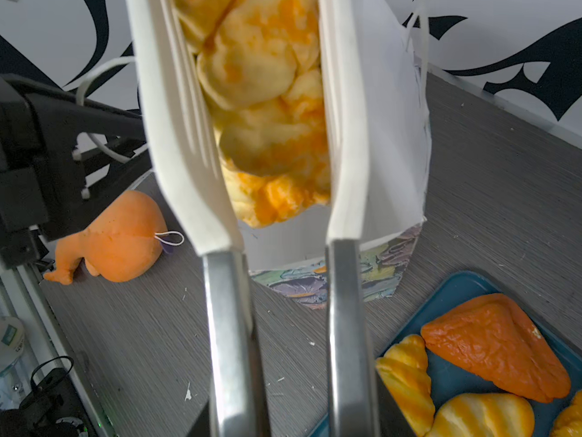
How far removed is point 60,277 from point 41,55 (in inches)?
12.41

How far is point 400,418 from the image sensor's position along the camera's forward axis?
66 millimetres

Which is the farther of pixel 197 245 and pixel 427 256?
pixel 427 256

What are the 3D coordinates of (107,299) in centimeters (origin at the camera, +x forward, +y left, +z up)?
(50.0, 29.1, -11.9)

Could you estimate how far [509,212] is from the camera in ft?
1.335

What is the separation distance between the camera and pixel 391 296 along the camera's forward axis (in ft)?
1.331

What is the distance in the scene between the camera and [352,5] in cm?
7.6

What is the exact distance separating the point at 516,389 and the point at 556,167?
11.46 inches

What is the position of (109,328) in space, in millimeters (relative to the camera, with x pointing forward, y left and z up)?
(482, 276, -157)

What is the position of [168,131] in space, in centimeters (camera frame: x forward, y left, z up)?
(6.7, 2.7, 1.8)

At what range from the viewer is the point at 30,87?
0.548 feet

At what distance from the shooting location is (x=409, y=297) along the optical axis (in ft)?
1.315

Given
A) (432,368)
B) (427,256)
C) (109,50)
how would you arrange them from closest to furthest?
(432,368) → (427,256) → (109,50)

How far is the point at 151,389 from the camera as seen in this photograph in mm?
438

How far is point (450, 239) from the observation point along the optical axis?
0.413 metres

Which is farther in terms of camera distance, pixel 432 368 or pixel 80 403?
pixel 80 403

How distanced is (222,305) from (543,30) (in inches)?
20.92

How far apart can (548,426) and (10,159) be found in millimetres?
499

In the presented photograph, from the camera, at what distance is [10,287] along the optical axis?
21.51 inches

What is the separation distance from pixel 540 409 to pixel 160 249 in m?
0.509

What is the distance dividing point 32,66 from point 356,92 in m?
0.534

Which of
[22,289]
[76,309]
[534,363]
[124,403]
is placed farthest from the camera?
[22,289]

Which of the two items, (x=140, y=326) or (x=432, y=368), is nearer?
(x=432, y=368)
